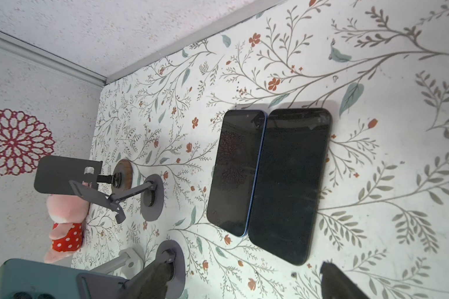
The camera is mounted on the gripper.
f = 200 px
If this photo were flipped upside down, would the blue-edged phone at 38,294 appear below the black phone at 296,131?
No

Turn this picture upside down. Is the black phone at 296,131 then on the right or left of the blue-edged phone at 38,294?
Left

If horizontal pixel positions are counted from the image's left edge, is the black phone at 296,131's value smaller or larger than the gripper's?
Larger

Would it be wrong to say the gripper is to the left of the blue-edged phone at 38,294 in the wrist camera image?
Yes

